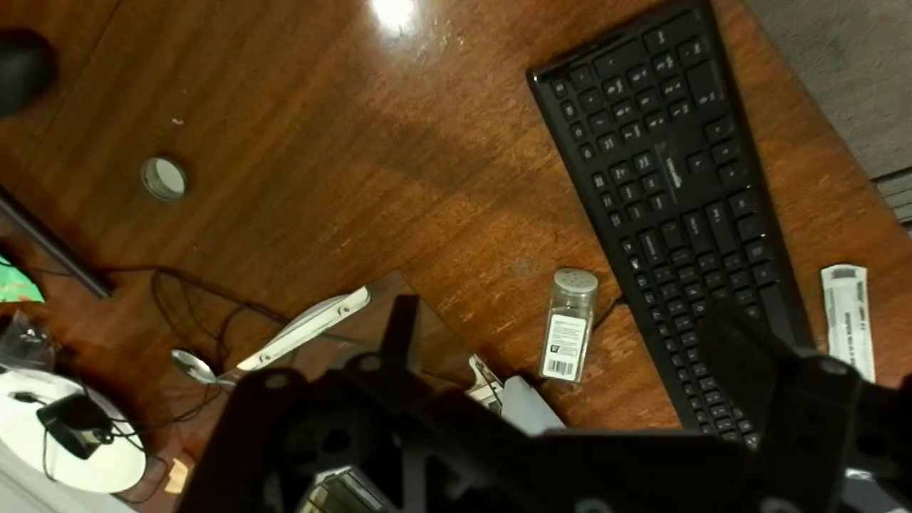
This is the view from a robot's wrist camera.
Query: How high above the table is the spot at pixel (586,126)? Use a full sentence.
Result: Measured up from the table, the spot at pixel (586,126) is at 20 mm.
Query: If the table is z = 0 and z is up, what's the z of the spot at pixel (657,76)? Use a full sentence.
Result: Relative to the table, the height of the spot at pixel (657,76) is 16 mm.
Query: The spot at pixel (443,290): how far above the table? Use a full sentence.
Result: The spot at pixel (443,290) is 0 mm above the table.
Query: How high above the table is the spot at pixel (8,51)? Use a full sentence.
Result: Relative to the table, the height of the spot at pixel (8,51) is 28 mm.
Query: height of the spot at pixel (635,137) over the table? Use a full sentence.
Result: Measured up from the table, the spot at pixel (635,137) is at 20 mm.
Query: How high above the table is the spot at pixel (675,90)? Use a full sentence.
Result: The spot at pixel (675,90) is 17 mm above the table.
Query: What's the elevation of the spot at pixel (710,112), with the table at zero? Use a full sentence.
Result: Relative to the table, the height of the spot at pixel (710,112) is 15 mm.
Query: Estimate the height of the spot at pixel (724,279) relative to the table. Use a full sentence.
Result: Relative to the table, the height of the spot at pixel (724,279) is 16 mm.
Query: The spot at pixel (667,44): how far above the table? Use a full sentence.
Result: Relative to the table, the height of the spot at pixel (667,44) is 16 mm.
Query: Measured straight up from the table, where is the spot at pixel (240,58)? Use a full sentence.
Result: The spot at pixel (240,58) is 0 mm above the table.
